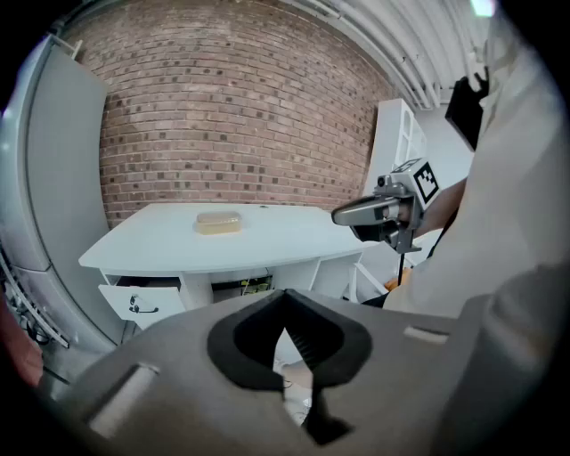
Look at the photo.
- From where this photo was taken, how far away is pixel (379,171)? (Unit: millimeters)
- About 1082 mm from the camera.
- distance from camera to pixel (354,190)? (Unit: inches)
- I'd say 50.7 in.
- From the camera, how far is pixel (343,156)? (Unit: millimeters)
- Pixel (343,156) sits about 1068 mm away.
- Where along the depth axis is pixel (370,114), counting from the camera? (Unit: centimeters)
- Roughly 100.2 cm.
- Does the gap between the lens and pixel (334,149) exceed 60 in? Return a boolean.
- false
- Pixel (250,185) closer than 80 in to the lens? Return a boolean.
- true
